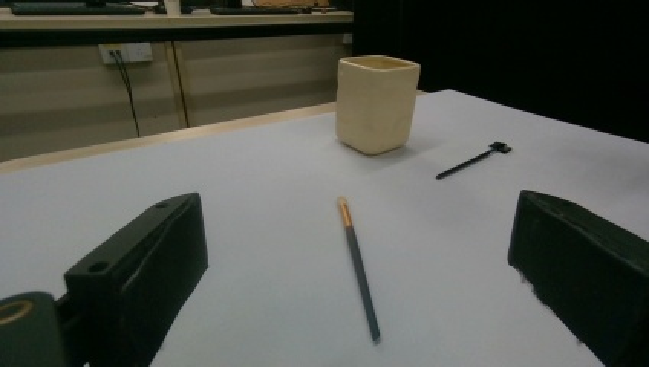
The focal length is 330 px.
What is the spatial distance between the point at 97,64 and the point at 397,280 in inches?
55.45

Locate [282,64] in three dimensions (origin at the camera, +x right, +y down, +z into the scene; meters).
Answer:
(-0.216, -0.599, 1.674)

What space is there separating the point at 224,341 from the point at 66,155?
0.414m

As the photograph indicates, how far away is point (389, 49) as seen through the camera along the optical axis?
1.419 m

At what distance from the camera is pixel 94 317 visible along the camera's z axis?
0.189 feet

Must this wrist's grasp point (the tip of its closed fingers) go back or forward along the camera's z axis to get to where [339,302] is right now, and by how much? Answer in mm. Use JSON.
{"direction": "forward", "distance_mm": 116}

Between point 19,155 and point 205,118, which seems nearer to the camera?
point 19,155

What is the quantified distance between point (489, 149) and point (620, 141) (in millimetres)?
228

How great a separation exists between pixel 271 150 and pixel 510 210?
287 mm

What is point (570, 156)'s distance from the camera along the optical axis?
0.454 m

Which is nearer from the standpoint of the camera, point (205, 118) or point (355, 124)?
point (355, 124)

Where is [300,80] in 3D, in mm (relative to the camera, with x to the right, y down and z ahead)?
(-130, -551, 1770)

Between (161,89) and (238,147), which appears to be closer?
(238,147)

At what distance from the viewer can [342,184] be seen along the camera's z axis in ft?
1.211

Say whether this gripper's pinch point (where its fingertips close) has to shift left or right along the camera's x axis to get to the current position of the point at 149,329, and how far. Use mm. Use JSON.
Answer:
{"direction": "left", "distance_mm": 45}

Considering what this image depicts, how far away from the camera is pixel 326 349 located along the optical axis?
19.9cm

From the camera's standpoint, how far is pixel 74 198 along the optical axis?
0.326 metres

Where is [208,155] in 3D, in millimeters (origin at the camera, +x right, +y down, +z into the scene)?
(-147, -36, 419)

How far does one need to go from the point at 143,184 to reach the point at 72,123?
1.186 metres

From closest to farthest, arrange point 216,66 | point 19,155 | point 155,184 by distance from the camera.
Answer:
point 155,184, point 19,155, point 216,66

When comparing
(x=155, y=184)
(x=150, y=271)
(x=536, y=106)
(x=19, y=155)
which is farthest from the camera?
(x=19, y=155)

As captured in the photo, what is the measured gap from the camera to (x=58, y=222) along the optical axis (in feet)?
0.961

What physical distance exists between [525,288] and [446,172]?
0.174m

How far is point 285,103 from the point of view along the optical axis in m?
1.774

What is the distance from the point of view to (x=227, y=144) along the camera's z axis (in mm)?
448

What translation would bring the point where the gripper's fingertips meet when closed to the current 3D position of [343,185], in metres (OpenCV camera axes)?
(0.011, -0.005, 0.253)

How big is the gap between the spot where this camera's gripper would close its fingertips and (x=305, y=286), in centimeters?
14.6
